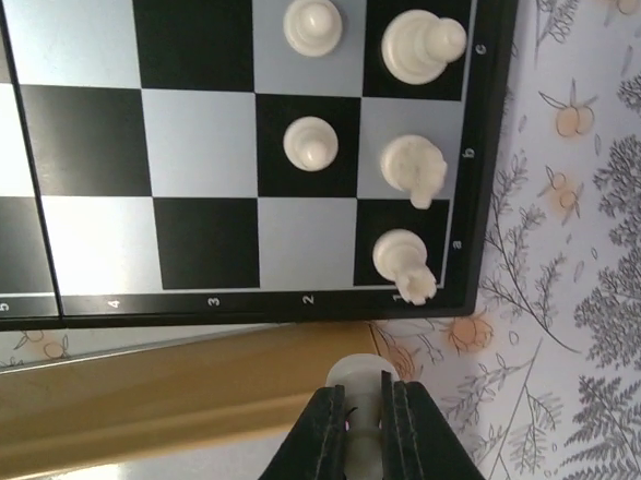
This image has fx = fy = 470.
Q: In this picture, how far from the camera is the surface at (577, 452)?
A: About 8.7 inches.
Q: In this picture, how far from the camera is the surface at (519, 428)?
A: About 8.4 inches.
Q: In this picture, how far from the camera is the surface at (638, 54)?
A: About 6.2 inches.
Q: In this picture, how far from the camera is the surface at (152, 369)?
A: About 6.7 inches.
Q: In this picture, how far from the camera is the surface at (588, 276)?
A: About 7.4 inches.
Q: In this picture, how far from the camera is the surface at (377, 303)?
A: About 6.5 inches.
